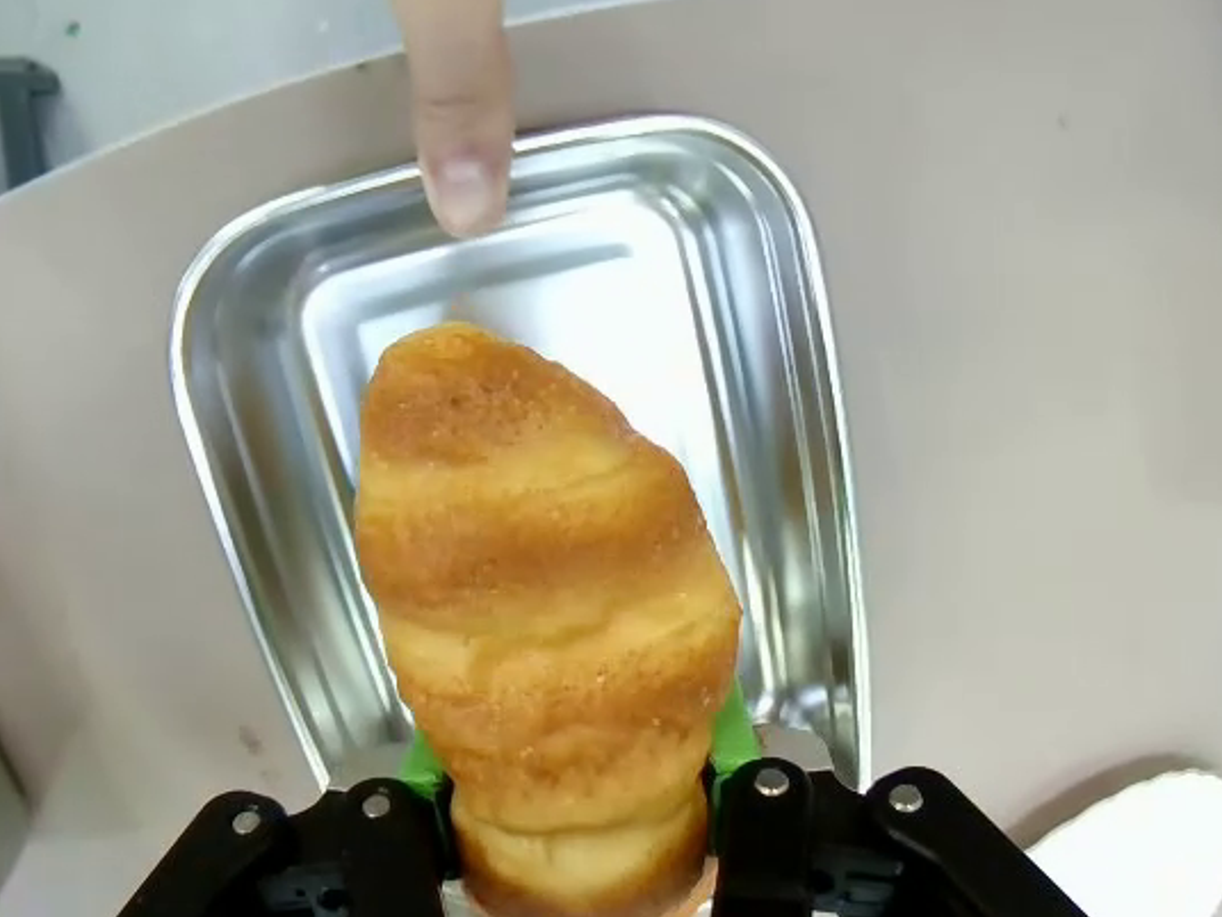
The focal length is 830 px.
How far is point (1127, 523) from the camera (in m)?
0.230
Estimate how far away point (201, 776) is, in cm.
24.0
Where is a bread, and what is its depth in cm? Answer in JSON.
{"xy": [552, 591], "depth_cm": 10.2}
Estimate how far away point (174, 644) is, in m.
0.227
